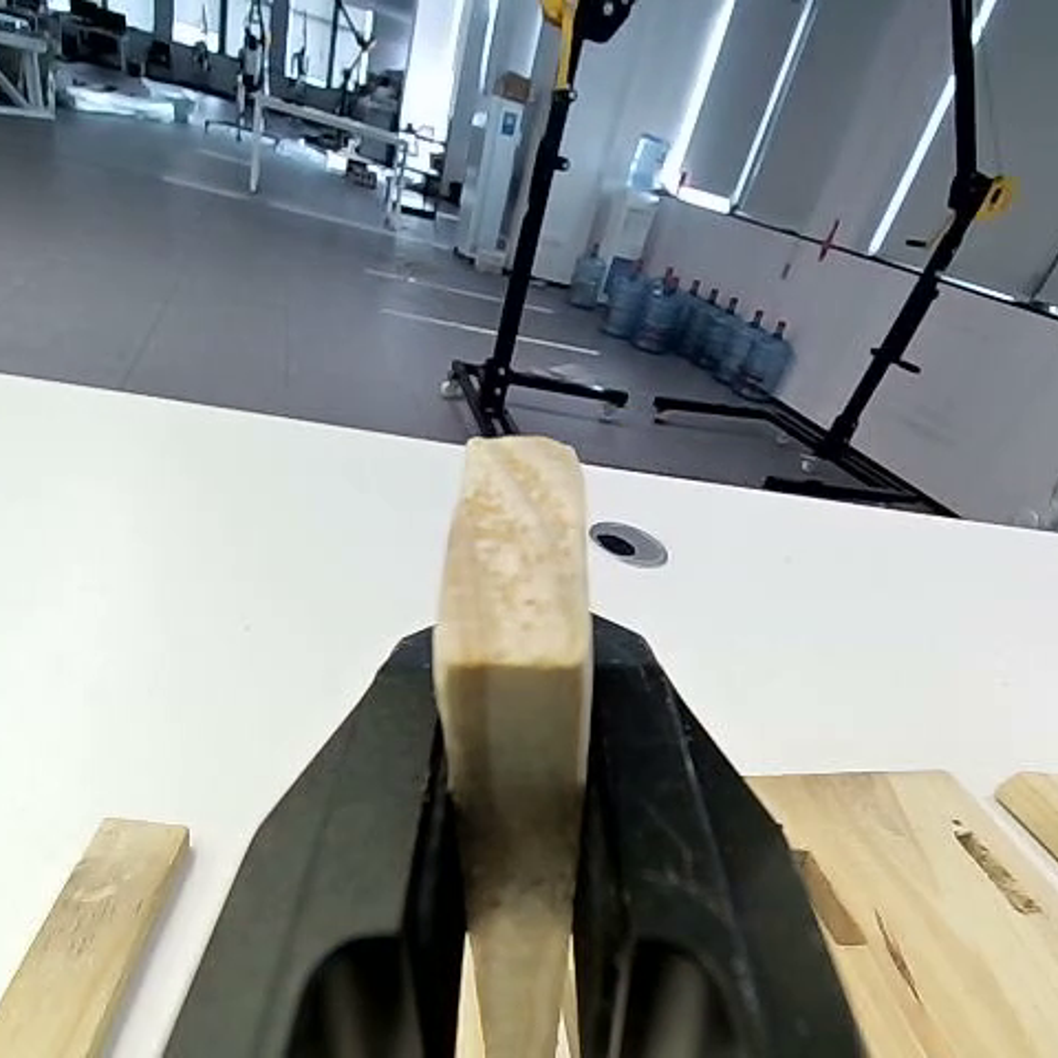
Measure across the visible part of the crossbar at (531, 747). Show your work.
Physical span ~ 1.3 cm
Edge pixels: (444, 747), (587, 747)
Apparent span = 587 - 444 = 143 px
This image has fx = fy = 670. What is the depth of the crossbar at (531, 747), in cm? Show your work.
Distance = focal length * physical span / apparent span = 670 * 1.3 / 143 = 6.1 cm
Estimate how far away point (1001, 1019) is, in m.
0.208
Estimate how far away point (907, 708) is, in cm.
38.7
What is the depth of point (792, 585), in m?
0.482
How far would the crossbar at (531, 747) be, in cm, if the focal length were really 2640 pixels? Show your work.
Distance = focal length * physical span / apparent span = 2640 * 1.3 / 143 = 24.0 cm
